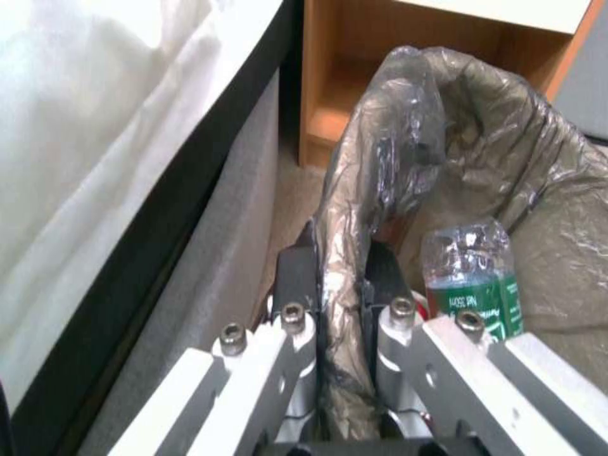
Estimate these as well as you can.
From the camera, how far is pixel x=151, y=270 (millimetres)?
251 mm, roughly.
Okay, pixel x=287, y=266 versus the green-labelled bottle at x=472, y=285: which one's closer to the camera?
Pixel x=287, y=266 is closer.
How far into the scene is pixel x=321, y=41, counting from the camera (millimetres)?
About 596 mm.
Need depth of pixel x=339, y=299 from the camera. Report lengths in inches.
4.1 in or so.
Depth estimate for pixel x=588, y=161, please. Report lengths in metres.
Maybe 0.174 m.
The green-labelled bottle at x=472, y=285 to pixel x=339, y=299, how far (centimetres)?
It comes to 12.6 cm.
